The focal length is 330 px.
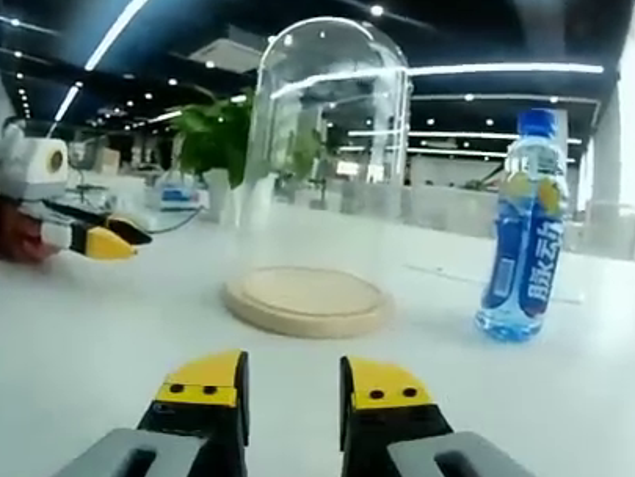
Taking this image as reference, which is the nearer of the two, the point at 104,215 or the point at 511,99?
the point at 104,215

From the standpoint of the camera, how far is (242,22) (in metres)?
3.133

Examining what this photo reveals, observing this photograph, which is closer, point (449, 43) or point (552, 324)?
point (552, 324)

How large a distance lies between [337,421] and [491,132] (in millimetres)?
5457

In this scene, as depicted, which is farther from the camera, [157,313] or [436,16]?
[436,16]

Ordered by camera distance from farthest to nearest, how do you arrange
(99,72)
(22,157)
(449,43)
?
(99,72) → (449,43) → (22,157)

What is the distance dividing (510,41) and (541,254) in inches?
148.99

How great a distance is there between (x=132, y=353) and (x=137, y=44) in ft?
15.827

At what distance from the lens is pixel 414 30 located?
2.949 meters

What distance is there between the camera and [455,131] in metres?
4.748

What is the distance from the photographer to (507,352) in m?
0.238

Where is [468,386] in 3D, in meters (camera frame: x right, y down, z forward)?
(0.101, 0.102, 0.193)

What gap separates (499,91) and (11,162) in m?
5.010

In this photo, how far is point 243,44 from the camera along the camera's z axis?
3383 millimetres

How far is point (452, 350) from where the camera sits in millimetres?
247

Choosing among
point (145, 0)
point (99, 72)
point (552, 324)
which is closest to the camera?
point (552, 324)

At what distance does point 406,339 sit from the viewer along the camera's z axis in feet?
0.876

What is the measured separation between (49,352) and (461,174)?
5264 mm

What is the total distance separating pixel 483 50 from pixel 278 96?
3.898m

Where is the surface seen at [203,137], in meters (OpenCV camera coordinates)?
(-0.234, -0.204, 0.631)

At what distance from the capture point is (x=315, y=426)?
0.507 feet

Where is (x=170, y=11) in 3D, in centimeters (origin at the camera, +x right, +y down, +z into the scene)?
(-164.4, -251.3, 283.4)

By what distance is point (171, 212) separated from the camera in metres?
0.831
